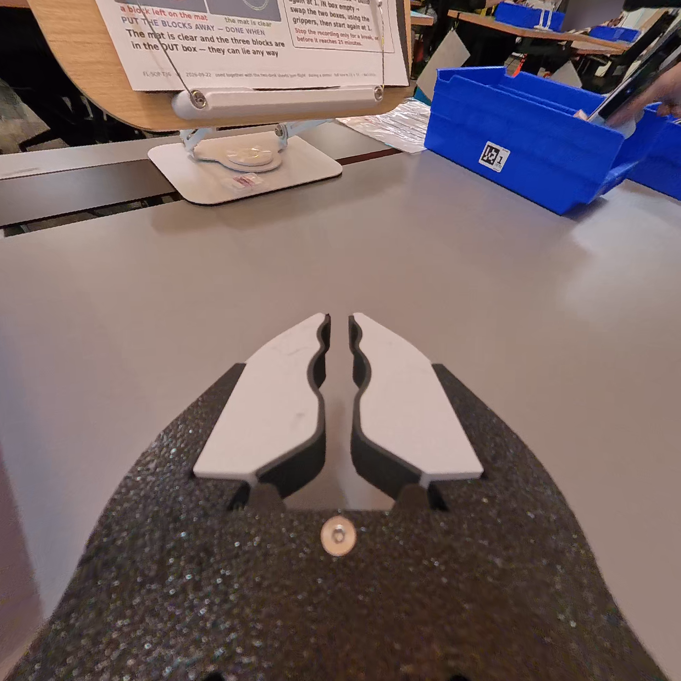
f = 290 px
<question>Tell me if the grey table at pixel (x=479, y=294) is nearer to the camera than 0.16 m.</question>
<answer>No</answer>
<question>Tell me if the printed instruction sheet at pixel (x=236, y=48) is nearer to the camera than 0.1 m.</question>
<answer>No</answer>
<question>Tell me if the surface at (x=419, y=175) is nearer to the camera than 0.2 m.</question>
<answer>No</answer>
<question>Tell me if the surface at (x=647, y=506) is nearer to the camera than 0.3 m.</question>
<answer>Yes</answer>
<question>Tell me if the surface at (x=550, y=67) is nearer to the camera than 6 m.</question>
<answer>Yes</answer>
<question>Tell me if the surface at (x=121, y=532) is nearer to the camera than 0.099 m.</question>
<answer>Yes</answer>
